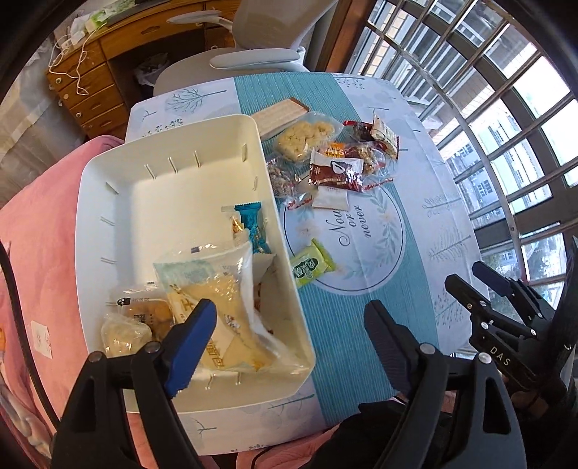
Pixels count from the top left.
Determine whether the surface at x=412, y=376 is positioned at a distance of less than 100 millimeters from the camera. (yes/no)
yes
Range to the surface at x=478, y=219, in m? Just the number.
0.481
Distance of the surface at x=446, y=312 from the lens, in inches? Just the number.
12.5
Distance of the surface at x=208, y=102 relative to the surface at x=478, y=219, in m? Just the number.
0.758
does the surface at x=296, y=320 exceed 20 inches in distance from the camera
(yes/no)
no
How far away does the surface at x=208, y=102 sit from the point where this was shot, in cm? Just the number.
34.3
